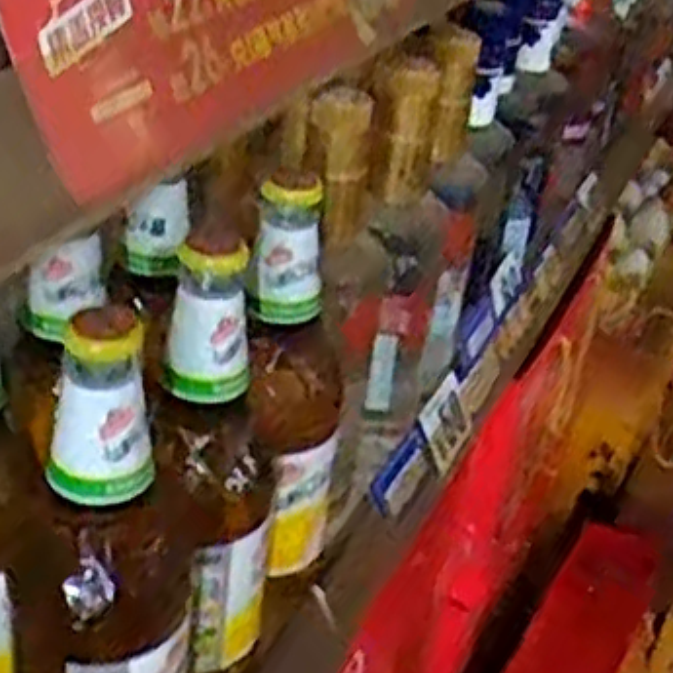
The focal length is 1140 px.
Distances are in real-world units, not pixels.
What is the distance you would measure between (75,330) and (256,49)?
5.27 inches

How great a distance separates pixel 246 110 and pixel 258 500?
10.04 inches

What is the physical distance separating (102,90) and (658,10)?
4.951 ft

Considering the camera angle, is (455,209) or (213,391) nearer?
(213,391)

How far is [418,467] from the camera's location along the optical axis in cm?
70.2

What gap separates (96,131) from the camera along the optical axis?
0.823 feet

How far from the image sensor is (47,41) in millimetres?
240

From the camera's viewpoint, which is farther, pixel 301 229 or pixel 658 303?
pixel 658 303

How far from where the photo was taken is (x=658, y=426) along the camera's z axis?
4.657ft

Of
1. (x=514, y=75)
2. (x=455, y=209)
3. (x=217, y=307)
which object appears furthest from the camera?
(x=514, y=75)

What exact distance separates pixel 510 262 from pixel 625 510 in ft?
2.058

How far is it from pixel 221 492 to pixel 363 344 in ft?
0.741

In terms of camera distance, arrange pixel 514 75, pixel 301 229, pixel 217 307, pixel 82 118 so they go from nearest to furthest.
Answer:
pixel 82 118 → pixel 217 307 → pixel 301 229 → pixel 514 75

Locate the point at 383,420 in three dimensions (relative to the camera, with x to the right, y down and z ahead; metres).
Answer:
(0.031, 0.055, 0.751)

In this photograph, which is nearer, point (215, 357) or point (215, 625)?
point (215, 357)

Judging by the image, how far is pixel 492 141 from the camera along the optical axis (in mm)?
774

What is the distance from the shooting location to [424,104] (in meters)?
0.636

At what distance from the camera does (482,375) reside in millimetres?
837

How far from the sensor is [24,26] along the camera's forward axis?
0.236m

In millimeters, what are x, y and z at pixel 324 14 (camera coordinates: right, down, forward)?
(-4, -99, 347)

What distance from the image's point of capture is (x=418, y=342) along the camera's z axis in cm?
73.1

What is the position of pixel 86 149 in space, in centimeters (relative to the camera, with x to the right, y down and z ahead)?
(-5.5, -4.1, 24.9)

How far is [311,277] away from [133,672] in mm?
187
